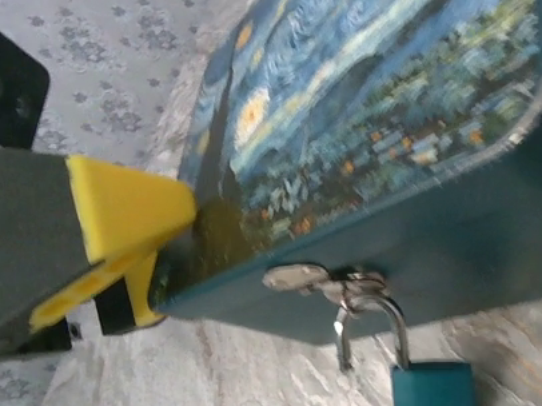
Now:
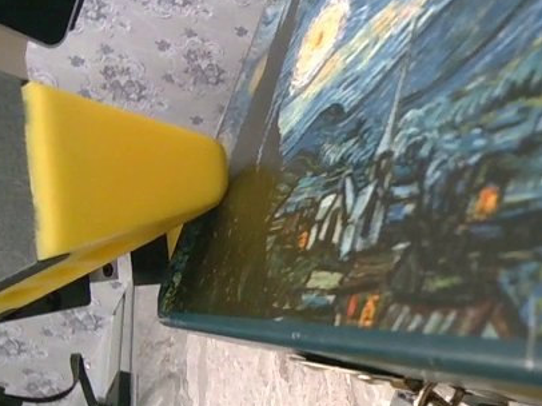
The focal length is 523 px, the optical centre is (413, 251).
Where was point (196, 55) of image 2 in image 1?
hidden
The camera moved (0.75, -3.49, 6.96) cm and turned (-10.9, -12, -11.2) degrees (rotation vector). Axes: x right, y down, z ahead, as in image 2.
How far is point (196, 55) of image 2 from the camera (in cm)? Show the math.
Same point in image 1: hidden, so can't triangulate
Depth by eye ≈ 59.4 cm
